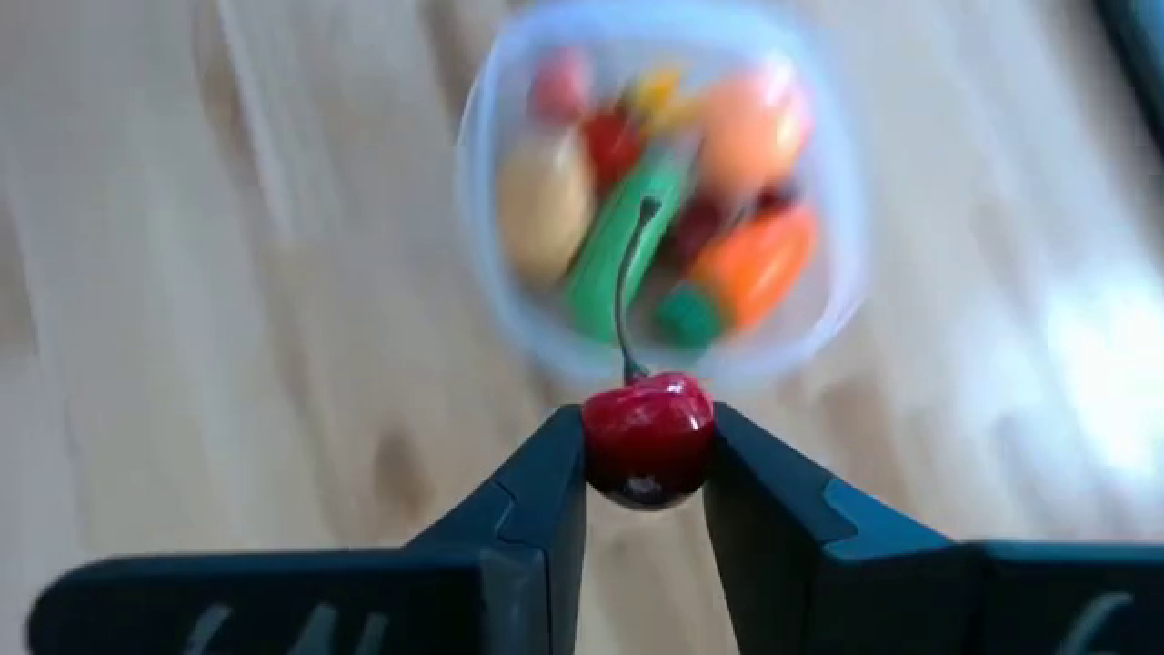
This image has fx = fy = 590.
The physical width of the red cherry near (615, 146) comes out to 25 millimetres.
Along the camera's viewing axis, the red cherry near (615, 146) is 261 millimetres out.
